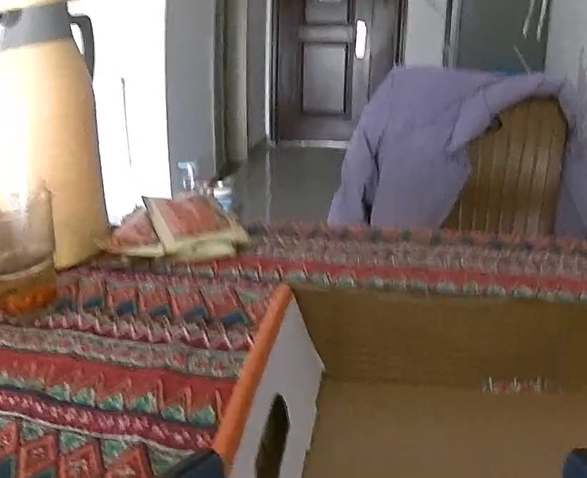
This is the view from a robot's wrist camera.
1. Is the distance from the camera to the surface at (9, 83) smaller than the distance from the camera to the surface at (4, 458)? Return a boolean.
false
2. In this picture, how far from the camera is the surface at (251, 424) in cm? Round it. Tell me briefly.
Somewhere near 23 centimeters.
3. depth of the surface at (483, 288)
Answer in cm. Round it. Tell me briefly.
Its depth is about 48 centimeters.
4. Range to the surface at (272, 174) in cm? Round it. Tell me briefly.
The depth is 379 centimeters.
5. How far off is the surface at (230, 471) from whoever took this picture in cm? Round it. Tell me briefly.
20 centimeters, roughly.
